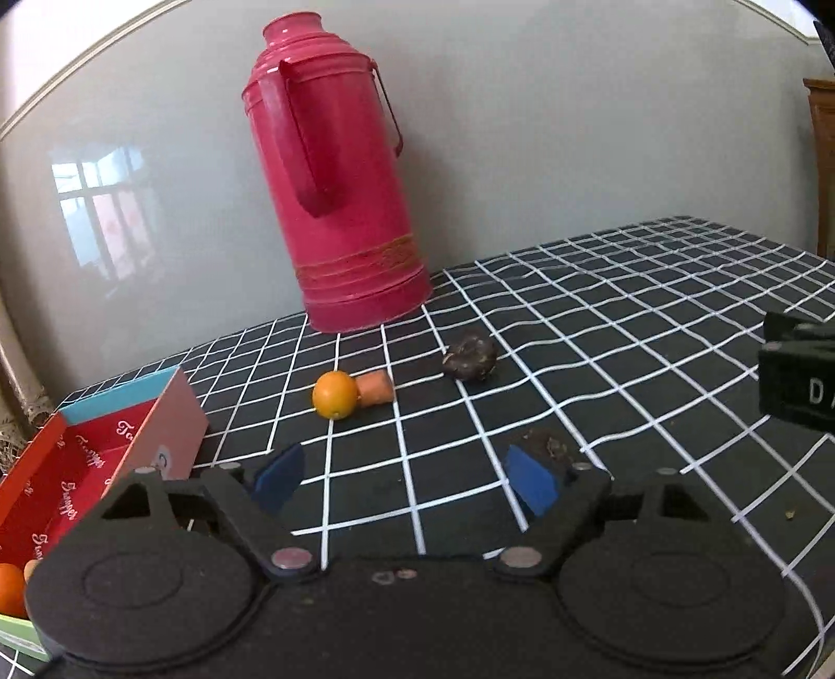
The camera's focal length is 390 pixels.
To place the tall red thermos flask at the white grid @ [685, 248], the robot would have to move it horizontally to the right in the image.
Which way the dark fruit @ [468, 359] moves to reach the round orange-yellow fruit @ [334, 392], left or right in the image: left.
the on-screen vertical direction for getting the white grid to the dark fruit @ [468, 359] is down
